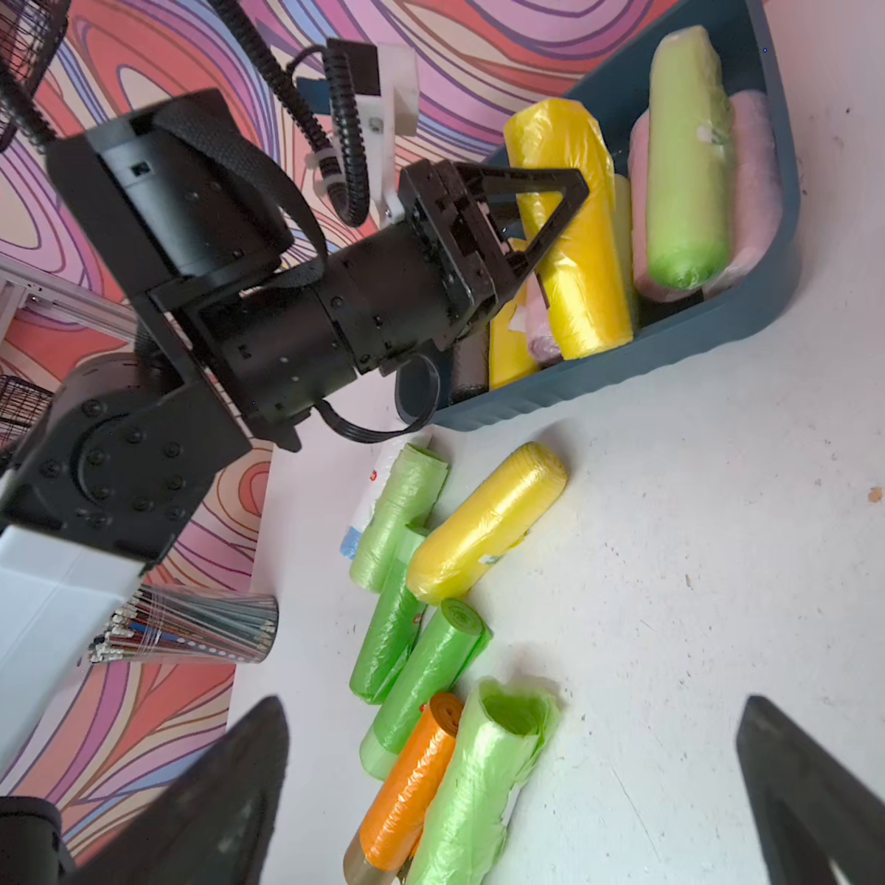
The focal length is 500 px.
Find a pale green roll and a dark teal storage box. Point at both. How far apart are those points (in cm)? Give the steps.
Pale green roll: pixel (690, 112), depth ≈ 30.1 cm
Dark teal storage box: pixel (705, 324), depth ≈ 28.9 cm
Difference in the image plane ≈ 12.3 cm
Depth difference = 30.1 − 28.9 = 1.2 cm
Straight-line distance = √(difference in the image plane² + depth difference²) = √(12.3² + 1.2²) = 12.4 cm
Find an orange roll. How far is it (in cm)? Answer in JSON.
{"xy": [390, 831], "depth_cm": 37.3}
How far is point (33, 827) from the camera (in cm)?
27.8
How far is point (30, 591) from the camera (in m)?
0.201
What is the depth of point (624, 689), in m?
0.322
